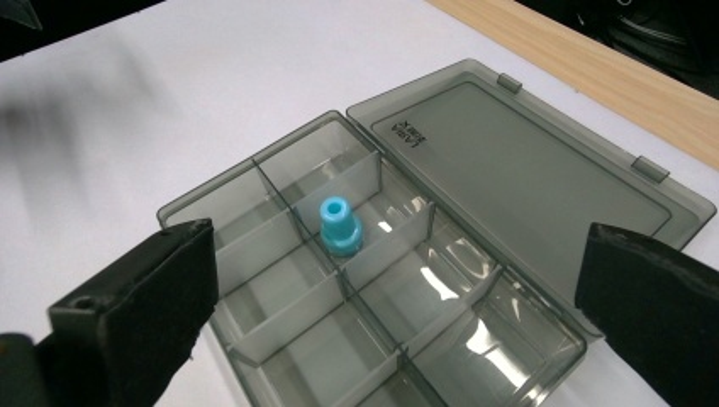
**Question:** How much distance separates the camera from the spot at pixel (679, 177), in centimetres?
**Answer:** 24.3

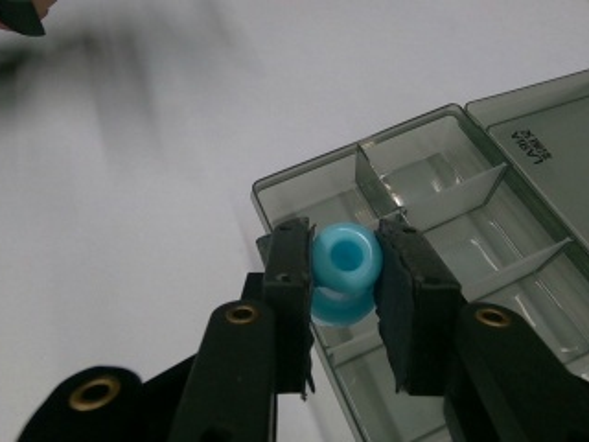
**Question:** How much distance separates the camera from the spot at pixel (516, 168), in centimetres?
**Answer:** 20.8

